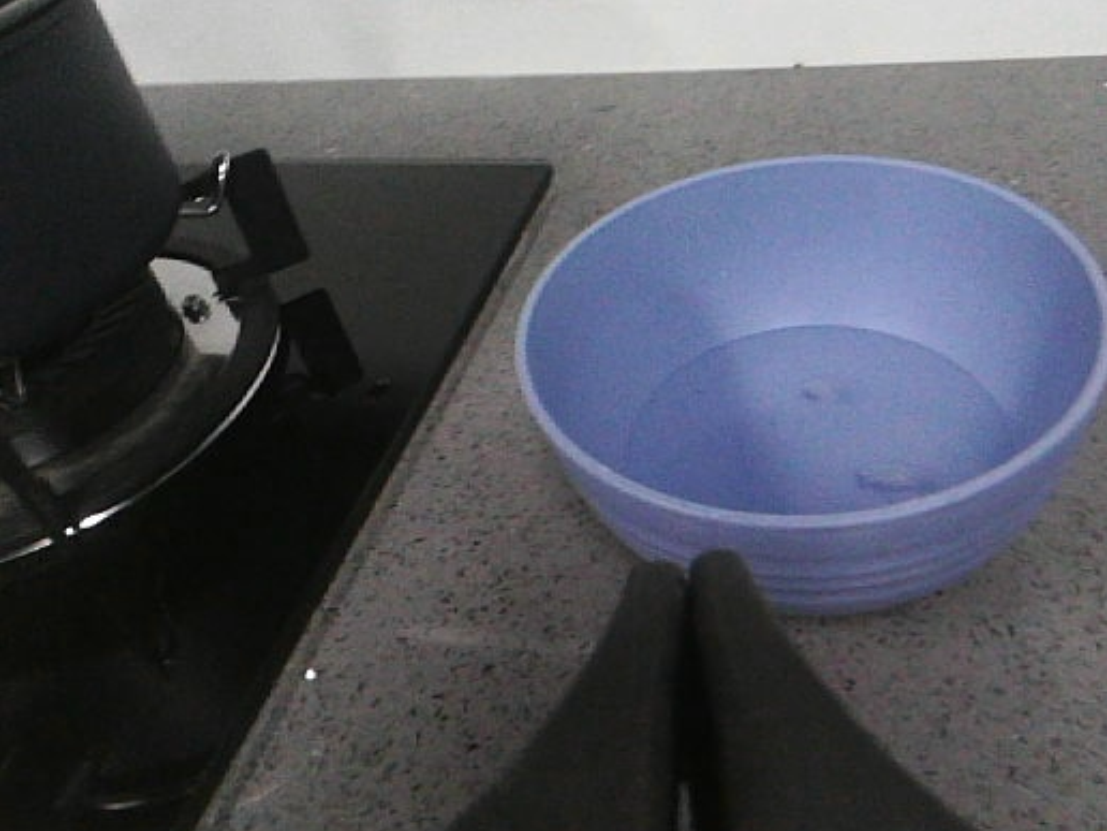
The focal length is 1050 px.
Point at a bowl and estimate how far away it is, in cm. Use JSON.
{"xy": [829, 368], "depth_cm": 33.3}
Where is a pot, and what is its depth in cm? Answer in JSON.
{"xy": [86, 170], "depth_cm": 30.7}
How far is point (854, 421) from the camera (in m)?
0.32
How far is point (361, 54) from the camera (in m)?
0.58
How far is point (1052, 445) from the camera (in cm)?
21.7
